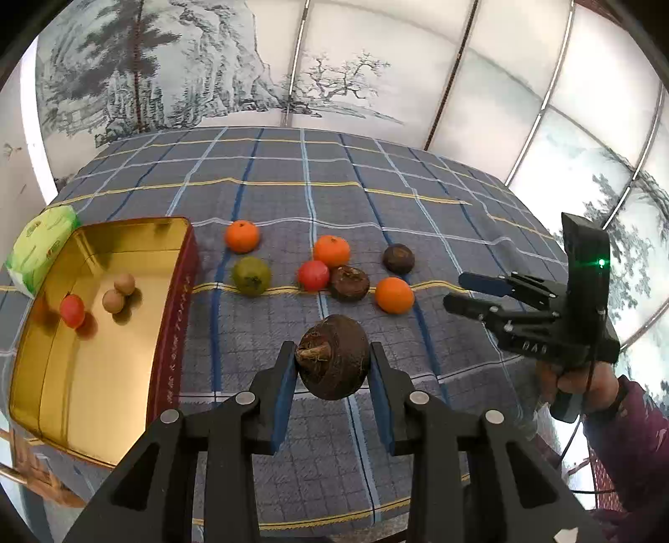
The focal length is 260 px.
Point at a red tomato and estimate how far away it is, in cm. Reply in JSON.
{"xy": [312, 274], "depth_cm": 24.2}
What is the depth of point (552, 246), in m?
0.511
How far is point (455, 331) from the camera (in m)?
0.259
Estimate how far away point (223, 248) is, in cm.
27.3
